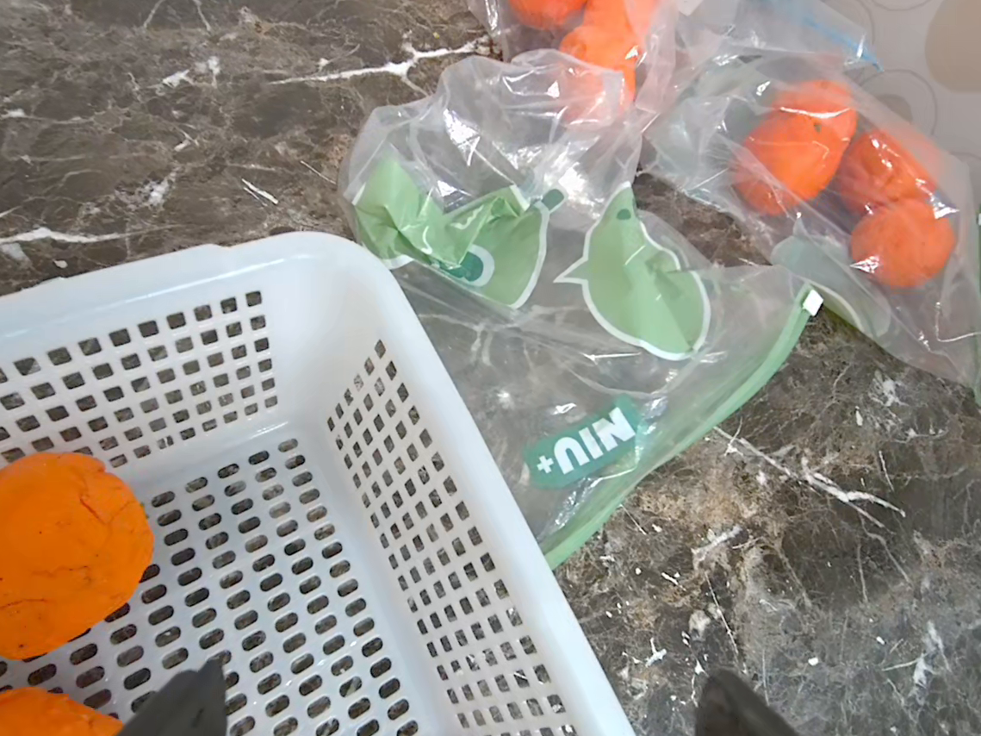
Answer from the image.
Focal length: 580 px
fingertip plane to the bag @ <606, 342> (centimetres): 22.9
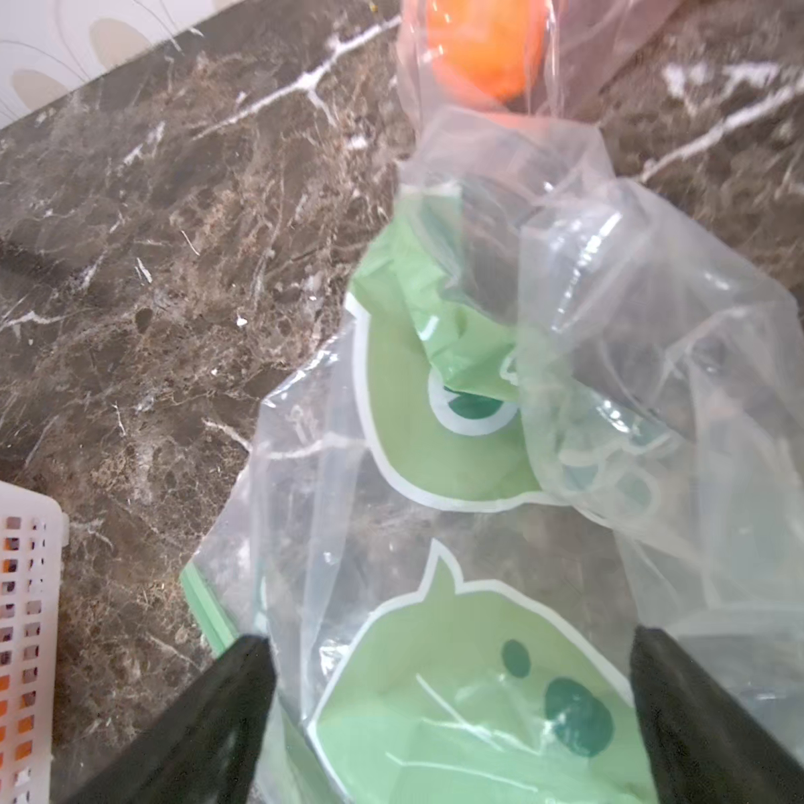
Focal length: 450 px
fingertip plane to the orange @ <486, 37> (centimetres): 16.0
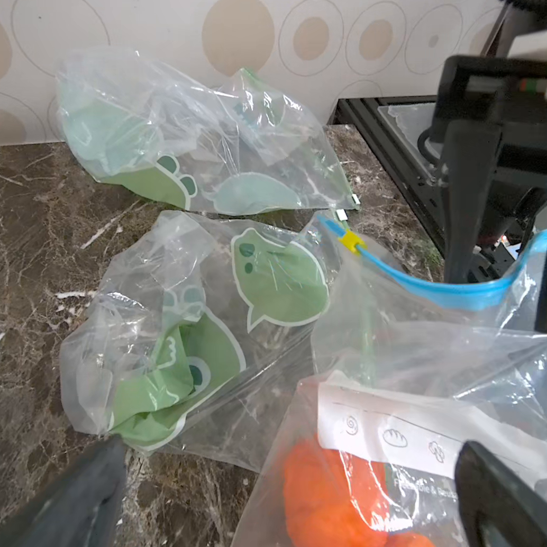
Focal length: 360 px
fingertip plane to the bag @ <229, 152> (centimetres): 34.1
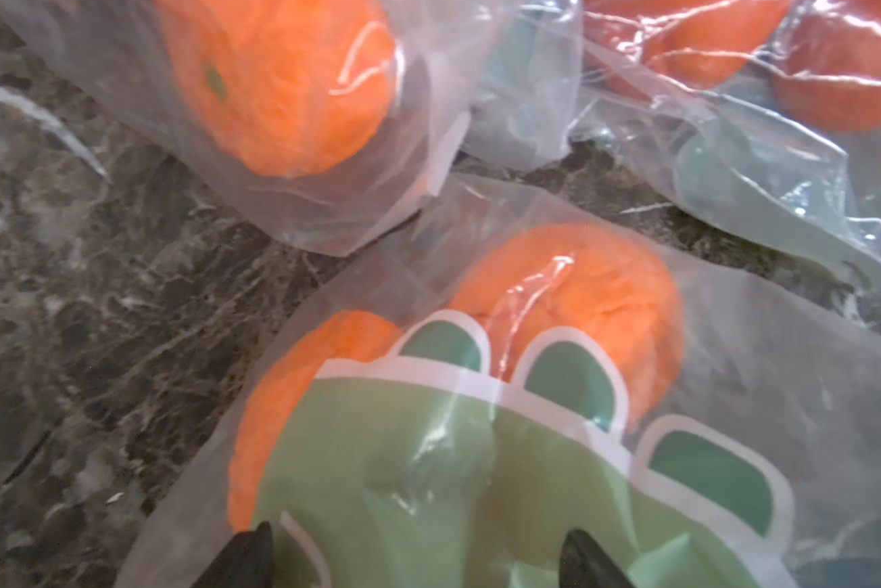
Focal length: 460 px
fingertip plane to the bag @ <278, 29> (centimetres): 6.2
